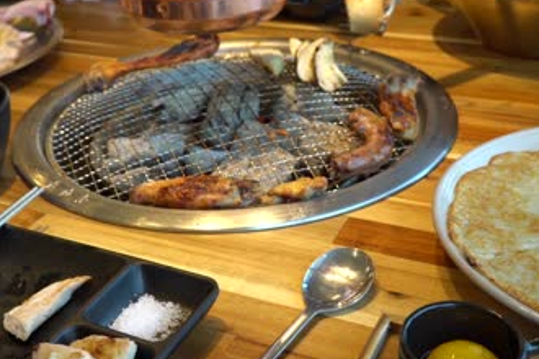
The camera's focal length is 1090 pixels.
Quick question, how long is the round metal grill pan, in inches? 13.9
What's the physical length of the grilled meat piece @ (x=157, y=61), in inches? 4.6
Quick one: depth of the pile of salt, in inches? 26.3
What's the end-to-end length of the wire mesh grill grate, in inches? 10.7
